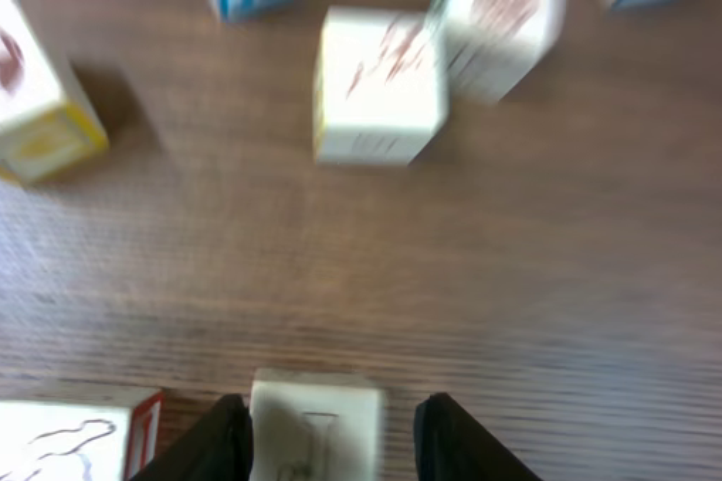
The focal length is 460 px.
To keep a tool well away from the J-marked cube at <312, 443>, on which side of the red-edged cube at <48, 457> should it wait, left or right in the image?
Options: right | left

left

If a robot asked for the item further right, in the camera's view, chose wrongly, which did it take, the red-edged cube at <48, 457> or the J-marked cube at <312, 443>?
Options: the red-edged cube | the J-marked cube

the red-edged cube

